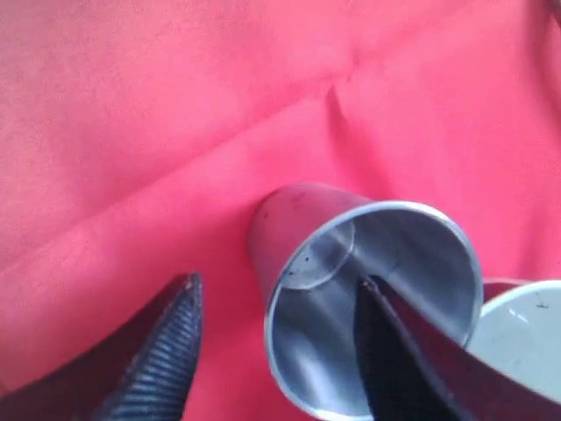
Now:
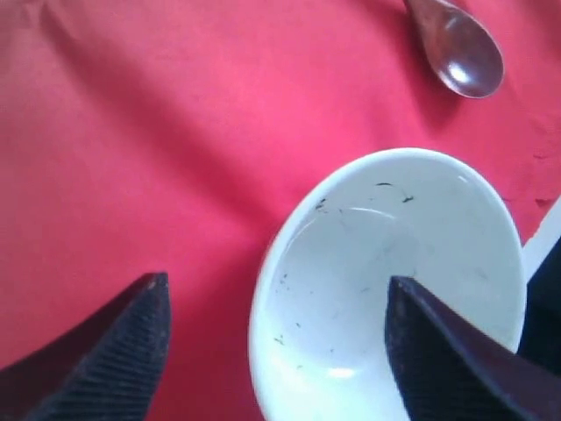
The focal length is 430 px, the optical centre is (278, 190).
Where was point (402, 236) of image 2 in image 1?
[523, 330]
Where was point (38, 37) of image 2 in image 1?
[320, 110]
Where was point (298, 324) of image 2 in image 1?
hidden
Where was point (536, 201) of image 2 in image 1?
out of view
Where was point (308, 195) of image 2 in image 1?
[491, 298]
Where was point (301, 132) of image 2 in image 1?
[474, 223]
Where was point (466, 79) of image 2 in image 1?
out of view
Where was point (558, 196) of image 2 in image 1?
out of view
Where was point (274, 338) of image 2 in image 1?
hidden
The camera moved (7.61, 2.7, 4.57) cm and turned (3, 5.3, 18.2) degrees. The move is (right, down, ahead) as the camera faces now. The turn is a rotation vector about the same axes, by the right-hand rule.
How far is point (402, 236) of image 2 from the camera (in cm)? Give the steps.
Match in image 1: (523, 330)
Lens distortion: small
Without the rotation = (523, 330) rotated by (-3, -5.3, -18.2) degrees = (509, 272)
Shift in x = 509 − 402 = 107 px
Pixels from centre = 509 − 278 = 231 px
Depth = (focal length × move right − pixels from centre × move ahead) / shift = (430 × 7.61 − 231 × 4.57) / 107 = (3272.3 − 1055.67) / 107 = 2216.63 / 107 = 20.7 cm
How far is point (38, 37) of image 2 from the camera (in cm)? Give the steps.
Match in image 1: (320, 110)
Lens distortion: small
Without the rotation = (320, 110) rotated by (-3, -5.3, -18.2) degrees = (257, 130)
Shift in x = 257 − 38 = 219 px
Pixels from centre = 257 − 278 = -21 px
Depth = (focal length × move right − pixels from centre × move ahead) / shift = (430 × 7.61 − (-21) × 4.57) / 219 = (3272.3 − (-95.97)) / 219 = 3368.27 / 219 = 15.4 cm
